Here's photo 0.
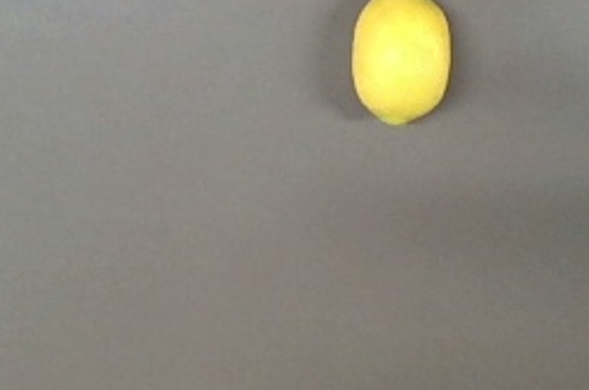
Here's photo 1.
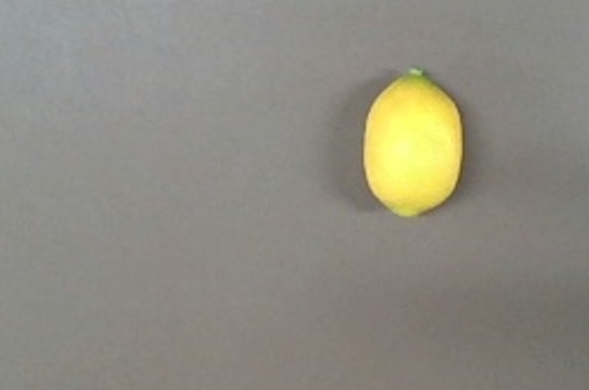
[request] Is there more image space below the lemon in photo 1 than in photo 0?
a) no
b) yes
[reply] a) no
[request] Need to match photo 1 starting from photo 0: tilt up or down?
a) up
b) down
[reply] a) up
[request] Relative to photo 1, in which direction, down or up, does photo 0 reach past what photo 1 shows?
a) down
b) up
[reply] a) down
